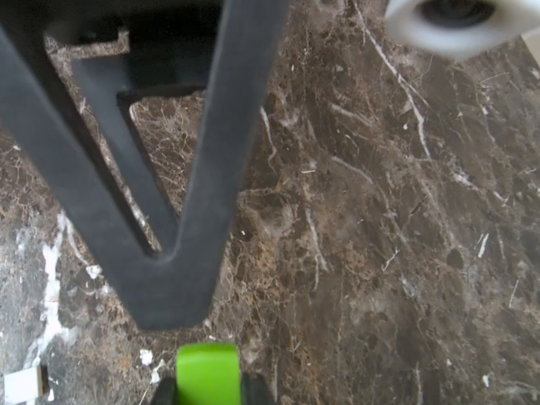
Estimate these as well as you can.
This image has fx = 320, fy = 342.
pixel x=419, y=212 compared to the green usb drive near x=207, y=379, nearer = green usb drive near x=207, y=379
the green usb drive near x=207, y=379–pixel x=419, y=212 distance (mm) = 266
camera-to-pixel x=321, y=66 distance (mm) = 332
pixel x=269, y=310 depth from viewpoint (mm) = 229
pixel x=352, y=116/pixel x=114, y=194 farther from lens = pixel x=352, y=116
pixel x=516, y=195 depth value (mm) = 353
